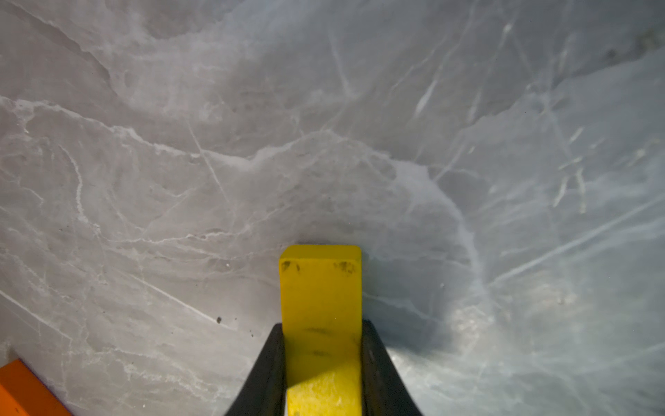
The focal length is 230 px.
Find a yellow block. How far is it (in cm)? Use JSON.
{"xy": [319, 270], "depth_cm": 8.1}
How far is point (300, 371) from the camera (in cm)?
8.7
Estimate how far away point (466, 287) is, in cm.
8.5
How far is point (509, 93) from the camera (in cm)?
7.3
